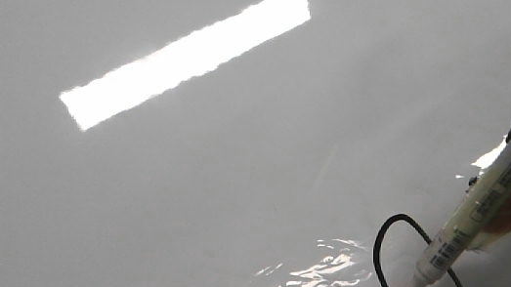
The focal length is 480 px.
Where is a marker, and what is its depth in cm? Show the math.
Pixel: (504, 174)
Endpoints: (468, 190), (495, 211)
Apparent size = √((495 - 468)² + (211 - 190)²) = 34 px
Real size ≈ 1.5 cm
Depth = focal length · real size / apparent size = 480 · 1.5 / 34 = 21.2 cm
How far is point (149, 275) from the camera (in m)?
0.25
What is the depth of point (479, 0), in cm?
34.3
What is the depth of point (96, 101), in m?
0.27
